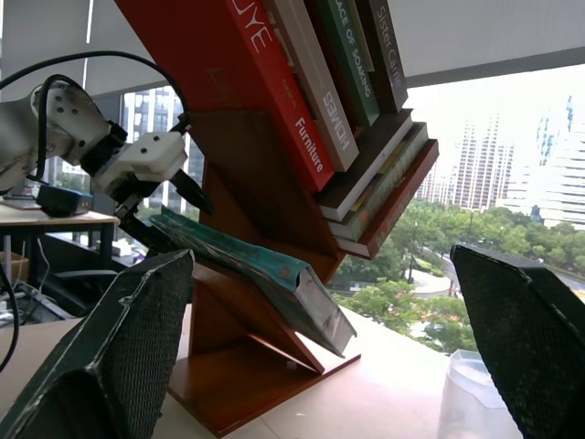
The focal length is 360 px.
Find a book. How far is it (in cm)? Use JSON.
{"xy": [378, 141], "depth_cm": 43.4}
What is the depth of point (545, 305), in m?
0.065
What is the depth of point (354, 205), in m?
0.420
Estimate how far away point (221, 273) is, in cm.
38.0
